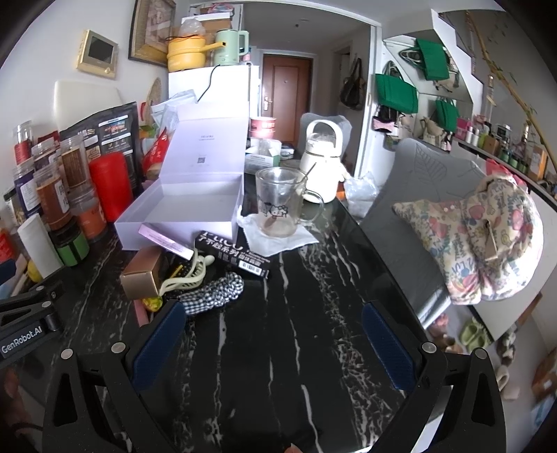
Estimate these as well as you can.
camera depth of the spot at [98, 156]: 38.3 centimetres
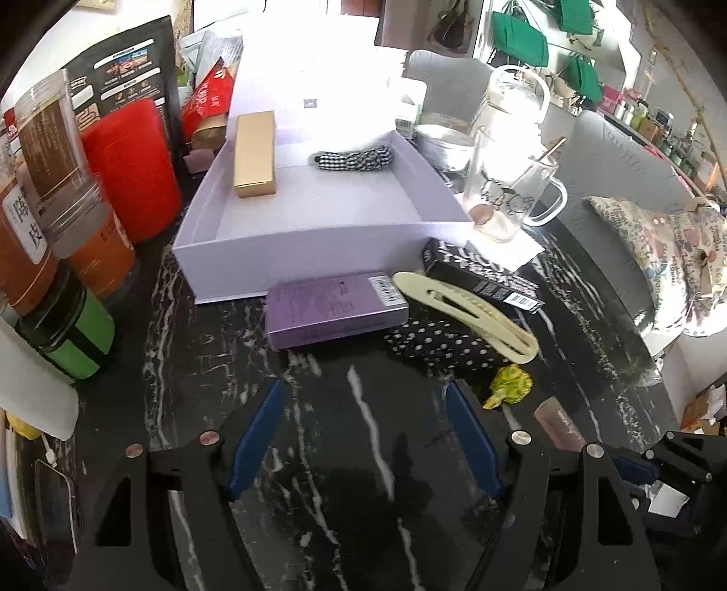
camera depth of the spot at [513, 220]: 24.0 centimetres
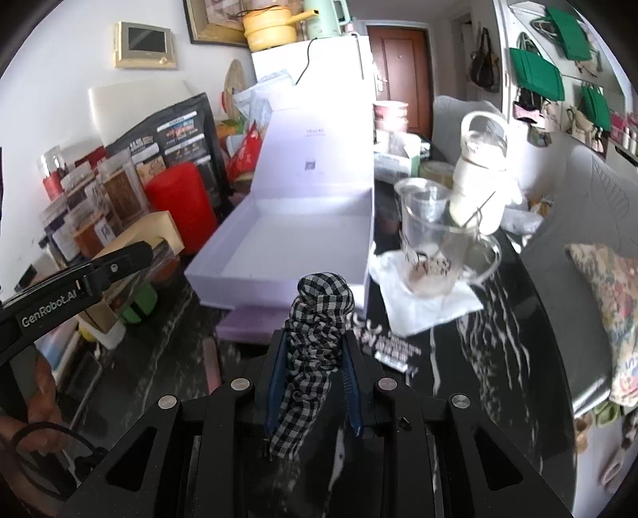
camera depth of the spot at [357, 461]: 15.7 centimetres
